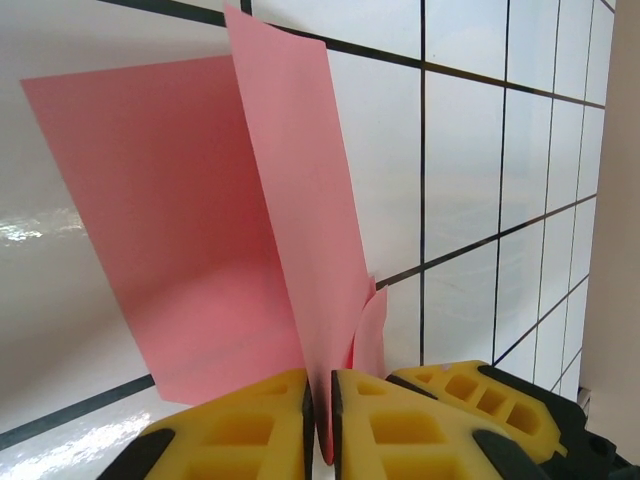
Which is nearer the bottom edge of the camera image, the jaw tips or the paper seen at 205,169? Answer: The jaw tips.
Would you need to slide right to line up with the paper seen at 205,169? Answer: Nope.
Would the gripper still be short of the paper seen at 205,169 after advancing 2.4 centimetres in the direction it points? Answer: Yep.
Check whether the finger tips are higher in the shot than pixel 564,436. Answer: Yep.
